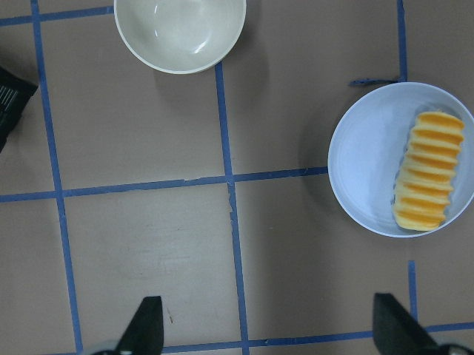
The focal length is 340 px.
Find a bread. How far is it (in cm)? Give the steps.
Pixel: (429, 181)
Opposite edges: (414, 229), (442, 111)
Size in pixels = sqrt((442 - 414)**2 + (229 - 111)**2) = 121 px
Actual size ~ 15.4 cm
Depth = focal length * actual size / size in pixels = 340 * 15.4 / 121 = 43.3 cm
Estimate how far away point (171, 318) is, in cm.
49.5
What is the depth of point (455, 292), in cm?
48.2
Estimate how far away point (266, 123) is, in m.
0.468
